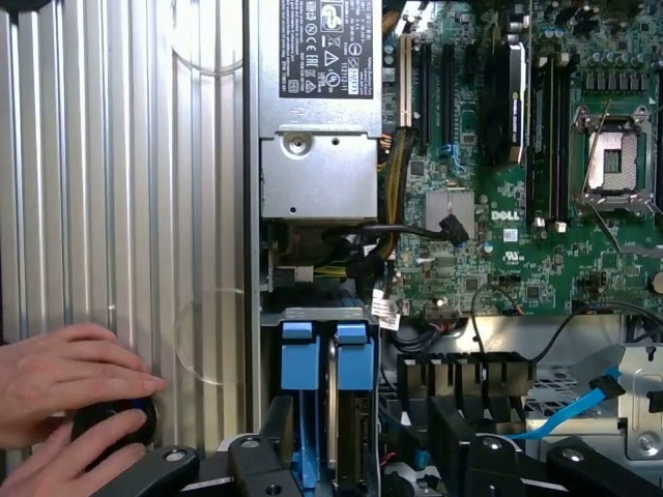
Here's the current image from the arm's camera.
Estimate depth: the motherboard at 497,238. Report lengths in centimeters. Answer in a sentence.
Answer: From the lens, the motherboard at 497,238 is about 37.8 centimeters away.
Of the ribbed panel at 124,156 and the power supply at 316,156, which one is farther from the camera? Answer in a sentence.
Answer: Checking the power supply at 316,156 against the ribbed panel at 124,156, the farther from the camera turns out to be the ribbed panel.
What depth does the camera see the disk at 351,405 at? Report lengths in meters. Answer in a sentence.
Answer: The distance from the camera to the disk at 351,405 is 0.242 meters.
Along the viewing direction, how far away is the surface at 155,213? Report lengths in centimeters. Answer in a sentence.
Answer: The surface at 155,213 lies at roughly 39.2 centimeters from the camera.
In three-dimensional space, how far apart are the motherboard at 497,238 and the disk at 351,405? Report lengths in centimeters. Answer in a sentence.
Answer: The straight-line distance between the motherboard at 497,238 and the disk at 351,405 is 22.3 centimeters.
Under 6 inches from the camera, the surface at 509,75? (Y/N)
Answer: N.
